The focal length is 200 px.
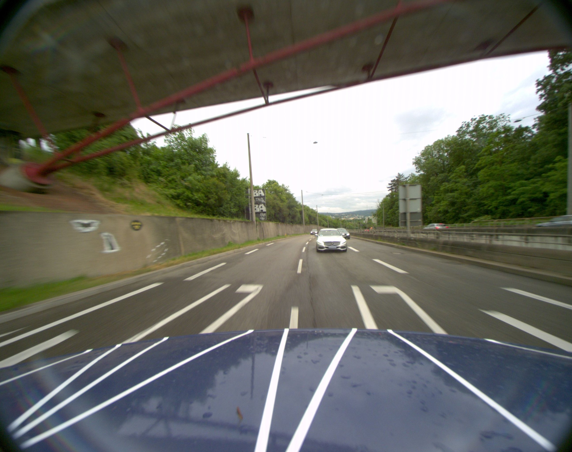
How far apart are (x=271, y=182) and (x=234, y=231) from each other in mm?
35685

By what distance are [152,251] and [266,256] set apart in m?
5.54

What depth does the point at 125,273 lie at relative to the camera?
280 inches

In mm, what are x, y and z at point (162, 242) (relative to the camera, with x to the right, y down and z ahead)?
(-5580, 647, 8985)

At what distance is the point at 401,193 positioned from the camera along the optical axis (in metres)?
14.5

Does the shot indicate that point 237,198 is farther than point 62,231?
Yes

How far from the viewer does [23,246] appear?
4.77 m

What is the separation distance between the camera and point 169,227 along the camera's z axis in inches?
377

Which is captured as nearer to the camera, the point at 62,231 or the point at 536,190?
the point at 62,231

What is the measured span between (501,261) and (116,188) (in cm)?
1775

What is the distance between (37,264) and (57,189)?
19.0ft

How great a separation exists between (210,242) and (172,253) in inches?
134

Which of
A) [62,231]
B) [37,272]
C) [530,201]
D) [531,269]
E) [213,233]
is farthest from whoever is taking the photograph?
[530,201]

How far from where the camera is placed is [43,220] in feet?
17.0

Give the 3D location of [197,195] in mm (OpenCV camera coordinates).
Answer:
(-6962, -2514, 15595)

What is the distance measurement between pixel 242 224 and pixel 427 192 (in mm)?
47863

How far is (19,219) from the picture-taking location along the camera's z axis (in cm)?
478

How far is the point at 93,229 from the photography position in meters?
6.31

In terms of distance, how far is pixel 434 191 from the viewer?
50.1 metres

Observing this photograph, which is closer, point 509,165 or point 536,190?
point 536,190

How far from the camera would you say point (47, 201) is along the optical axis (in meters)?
7.26

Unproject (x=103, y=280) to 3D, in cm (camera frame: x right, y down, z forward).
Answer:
(-577, 164, 631)

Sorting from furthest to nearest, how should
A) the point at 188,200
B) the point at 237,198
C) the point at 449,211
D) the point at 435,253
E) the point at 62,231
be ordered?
the point at 449,211 → the point at 237,198 → the point at 188,200 → the point at 435,253 → the point at 62,231
